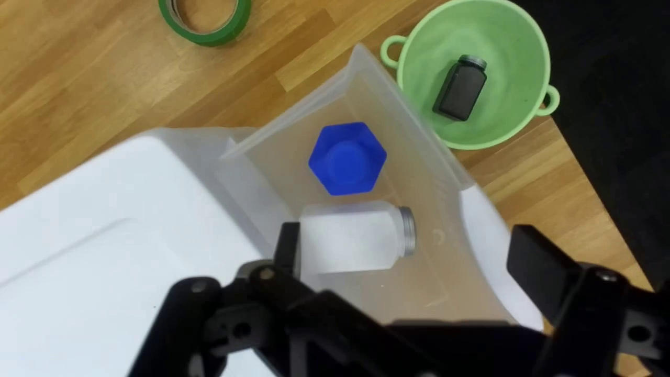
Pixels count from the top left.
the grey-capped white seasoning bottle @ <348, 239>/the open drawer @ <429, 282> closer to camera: the grey-capped white seasoning bottle
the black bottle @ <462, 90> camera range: 17 in
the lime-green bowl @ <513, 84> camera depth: 18 in
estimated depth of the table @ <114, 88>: 19 in
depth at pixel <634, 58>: 47 in
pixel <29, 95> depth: 19 in
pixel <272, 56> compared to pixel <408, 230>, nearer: pixel <408, 230>
